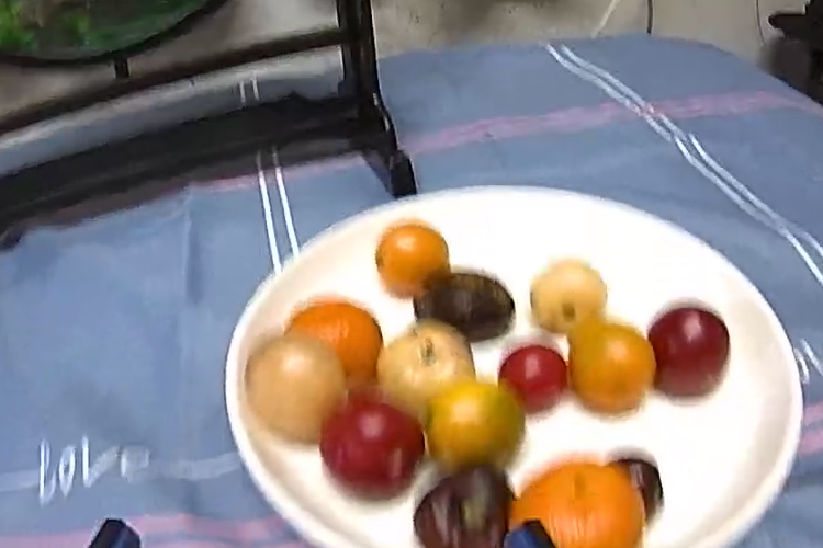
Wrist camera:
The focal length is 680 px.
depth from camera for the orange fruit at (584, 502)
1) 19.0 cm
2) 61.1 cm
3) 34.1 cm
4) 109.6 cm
1
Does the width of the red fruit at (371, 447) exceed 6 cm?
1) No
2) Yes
1
